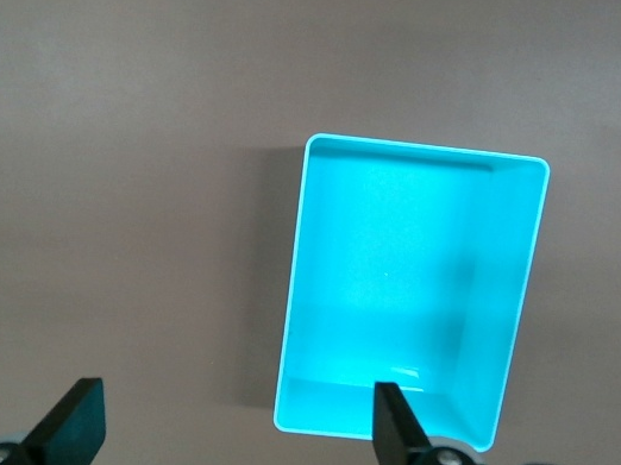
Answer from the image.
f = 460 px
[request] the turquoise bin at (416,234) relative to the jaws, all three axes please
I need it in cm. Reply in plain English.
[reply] The displacement from the fingertips to the turquoise bin at (416,234) in the end-effector frame is 19.1 centimetres to the right, 0.0 centimetres up and 40.0 centimetres forward.
